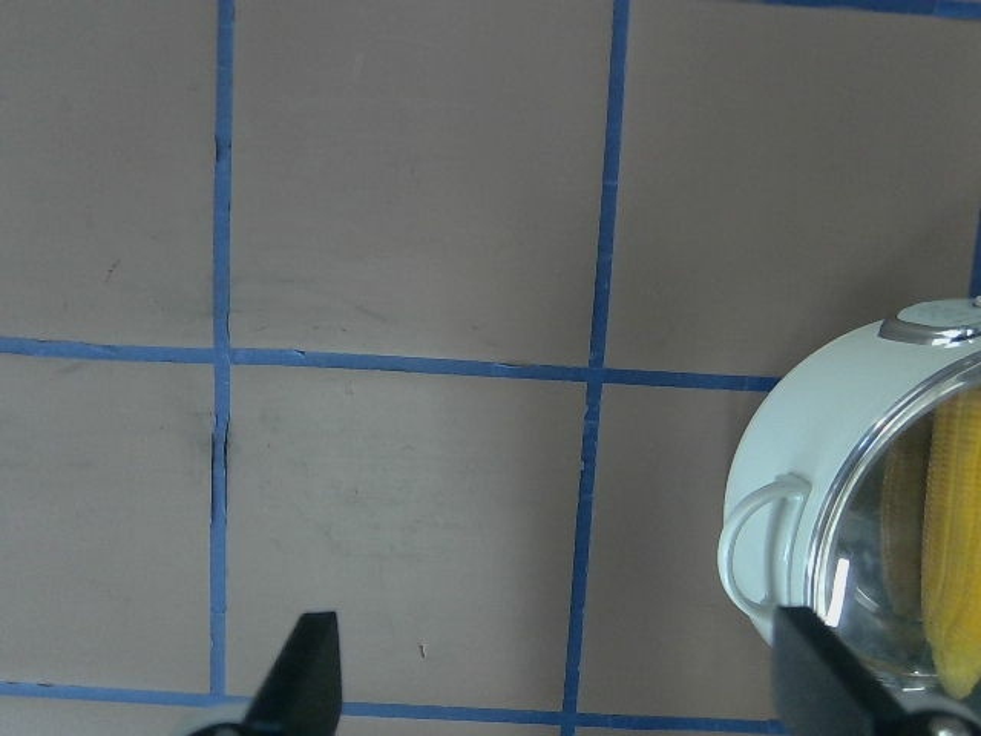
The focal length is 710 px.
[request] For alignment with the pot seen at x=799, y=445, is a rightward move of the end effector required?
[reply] yes
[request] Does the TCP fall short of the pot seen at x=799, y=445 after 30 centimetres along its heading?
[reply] no
